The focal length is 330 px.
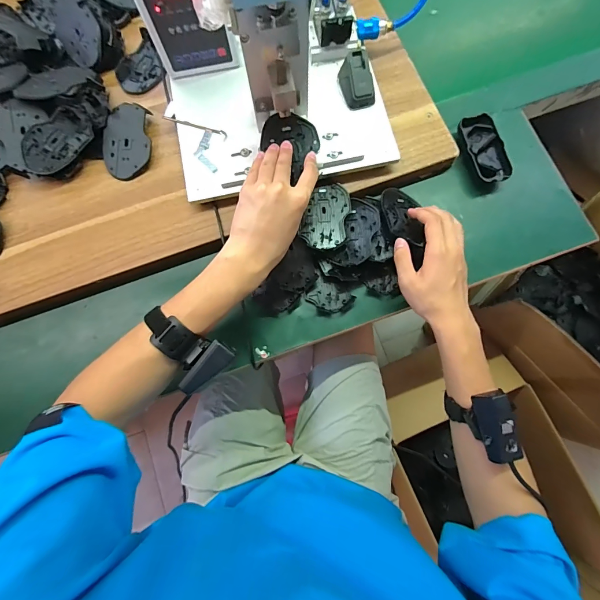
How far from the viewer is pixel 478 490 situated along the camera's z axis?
38.8cm

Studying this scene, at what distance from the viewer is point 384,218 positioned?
46.7 centimetres

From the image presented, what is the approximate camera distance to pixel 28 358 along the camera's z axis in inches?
18.38

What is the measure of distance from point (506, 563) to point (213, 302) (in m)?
0.390

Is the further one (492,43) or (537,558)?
(492,43)

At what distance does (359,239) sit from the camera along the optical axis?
0.459m

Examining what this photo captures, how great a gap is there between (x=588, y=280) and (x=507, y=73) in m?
0.573

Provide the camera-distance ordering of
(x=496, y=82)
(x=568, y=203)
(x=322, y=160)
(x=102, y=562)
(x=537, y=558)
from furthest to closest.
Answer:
1. (x=496, y=82)
2. (x=568, y=203)
3. (x=322, y=160)
4. (x=537, y=558)
5. (x=102, y=562)

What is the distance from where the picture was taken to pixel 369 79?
46.2cm

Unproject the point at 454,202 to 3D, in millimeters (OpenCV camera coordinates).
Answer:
(235, -148, 504)

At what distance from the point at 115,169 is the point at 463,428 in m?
0.593

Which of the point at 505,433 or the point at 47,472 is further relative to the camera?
the point at 505,433

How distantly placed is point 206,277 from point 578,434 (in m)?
0.959

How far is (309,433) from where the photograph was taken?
60.7cm

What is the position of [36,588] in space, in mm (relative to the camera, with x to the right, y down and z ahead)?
(-169, 186, 213)

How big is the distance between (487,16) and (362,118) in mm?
383

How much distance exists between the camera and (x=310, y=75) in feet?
1.613

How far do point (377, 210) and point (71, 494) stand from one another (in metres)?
0.465

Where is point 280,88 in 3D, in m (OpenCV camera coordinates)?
(-0.021, -0.231, 0.361)

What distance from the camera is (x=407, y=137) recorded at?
1.628ft

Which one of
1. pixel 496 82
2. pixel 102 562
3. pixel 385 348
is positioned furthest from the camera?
pixel 385 348

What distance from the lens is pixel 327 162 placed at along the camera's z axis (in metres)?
0.452

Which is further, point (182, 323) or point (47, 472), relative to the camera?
point (182, 323)
